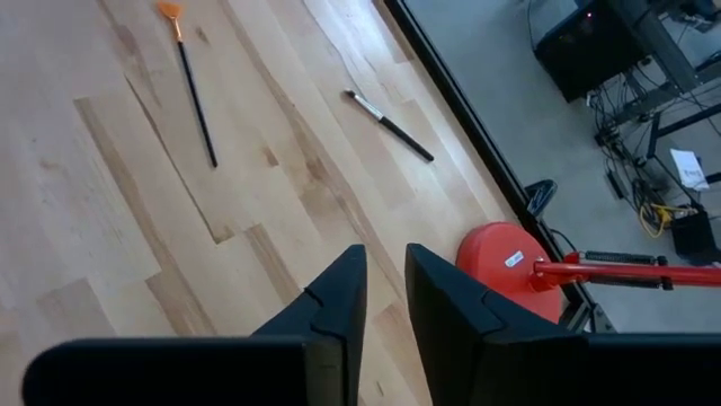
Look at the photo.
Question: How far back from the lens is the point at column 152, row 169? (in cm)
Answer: 30.0 cm

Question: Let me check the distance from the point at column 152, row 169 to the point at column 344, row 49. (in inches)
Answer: 10.6 in

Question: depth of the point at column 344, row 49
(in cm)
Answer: 45.2 cm

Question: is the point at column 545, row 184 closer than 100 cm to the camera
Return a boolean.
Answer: True

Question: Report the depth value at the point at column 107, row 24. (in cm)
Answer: 32.4 cm

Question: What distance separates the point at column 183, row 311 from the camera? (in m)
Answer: 0.276 m

